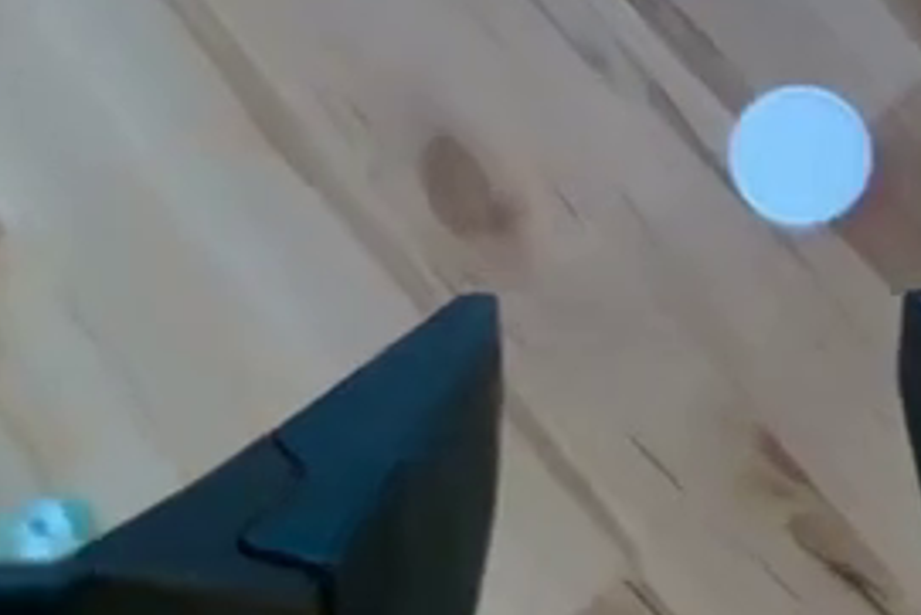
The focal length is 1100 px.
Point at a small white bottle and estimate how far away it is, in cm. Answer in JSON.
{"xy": [800, 161], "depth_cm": 20.6}
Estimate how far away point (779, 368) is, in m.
0.265
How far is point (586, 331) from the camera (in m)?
0.278
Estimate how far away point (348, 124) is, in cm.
29.7
